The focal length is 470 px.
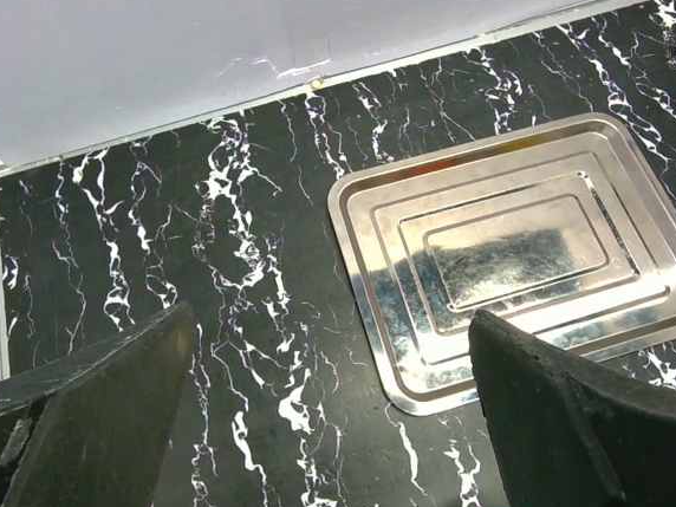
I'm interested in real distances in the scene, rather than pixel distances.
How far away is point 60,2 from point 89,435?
17.65 inches

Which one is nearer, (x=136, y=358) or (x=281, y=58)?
(x=136, y=358)

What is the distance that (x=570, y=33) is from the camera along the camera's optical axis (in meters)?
0.587

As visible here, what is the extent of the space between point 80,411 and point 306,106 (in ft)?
1.675

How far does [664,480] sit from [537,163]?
50.9 cm

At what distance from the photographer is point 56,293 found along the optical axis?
0.474m

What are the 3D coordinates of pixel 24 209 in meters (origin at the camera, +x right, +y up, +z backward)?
(-0.350, 0.049, -0.509)

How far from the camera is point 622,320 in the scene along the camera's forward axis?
0.454 meters

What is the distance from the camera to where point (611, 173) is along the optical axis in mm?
513

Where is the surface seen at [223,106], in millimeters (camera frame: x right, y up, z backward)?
(-136, 175, -554)

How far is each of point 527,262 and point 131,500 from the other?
447 mm

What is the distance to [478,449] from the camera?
16.36 inches

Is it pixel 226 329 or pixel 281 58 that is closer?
pixel 226 329

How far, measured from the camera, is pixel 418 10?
544 mm

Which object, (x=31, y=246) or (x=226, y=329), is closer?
(x=226, y=329)

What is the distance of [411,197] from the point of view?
506mm

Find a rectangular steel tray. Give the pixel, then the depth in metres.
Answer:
[520, 249], 0.482 metres

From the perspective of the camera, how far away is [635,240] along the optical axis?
483 mm
